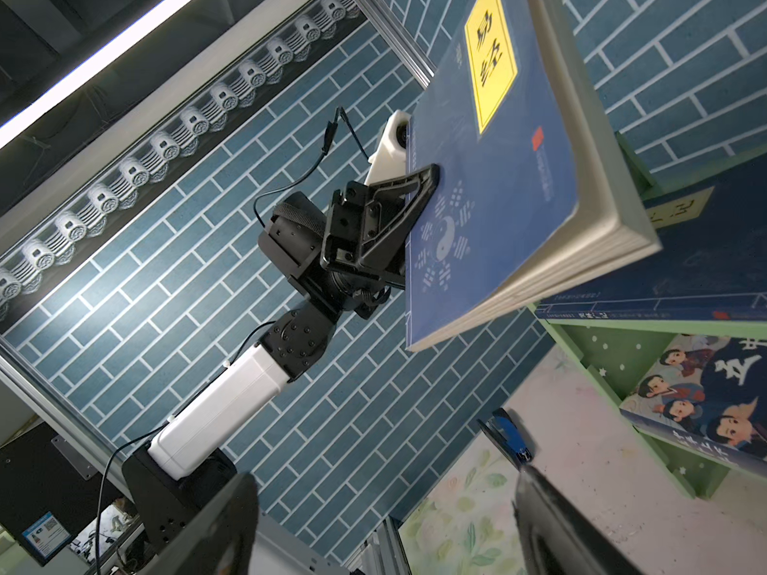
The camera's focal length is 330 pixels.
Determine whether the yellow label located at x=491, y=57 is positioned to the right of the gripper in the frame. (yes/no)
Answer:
yes
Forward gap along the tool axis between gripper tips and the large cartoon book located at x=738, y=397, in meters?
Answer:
0.142 meters
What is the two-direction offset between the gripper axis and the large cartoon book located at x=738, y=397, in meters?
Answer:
right: 0.297 meters; down: 0.103 meters
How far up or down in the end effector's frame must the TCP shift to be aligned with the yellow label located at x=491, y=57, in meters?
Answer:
up: 0.113 meters
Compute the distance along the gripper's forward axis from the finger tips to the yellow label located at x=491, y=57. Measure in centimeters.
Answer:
13.1 centimeters
